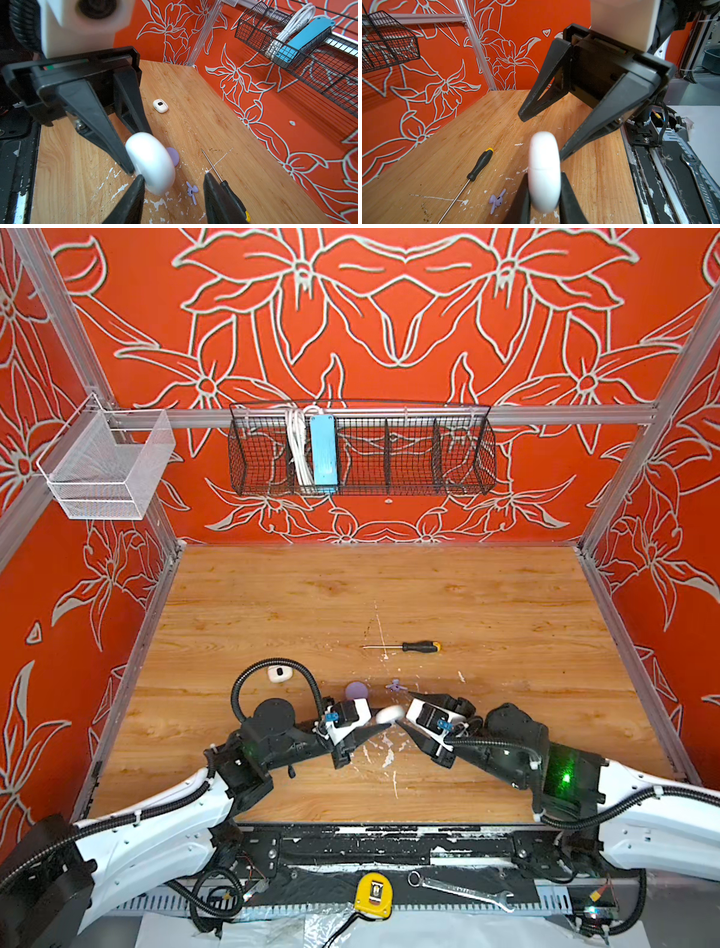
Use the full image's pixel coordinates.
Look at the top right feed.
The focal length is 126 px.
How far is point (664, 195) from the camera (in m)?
0.231
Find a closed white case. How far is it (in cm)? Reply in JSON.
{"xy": [544, 170], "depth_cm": 7.2}
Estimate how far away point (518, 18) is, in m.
0.629
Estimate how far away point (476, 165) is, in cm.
33.3
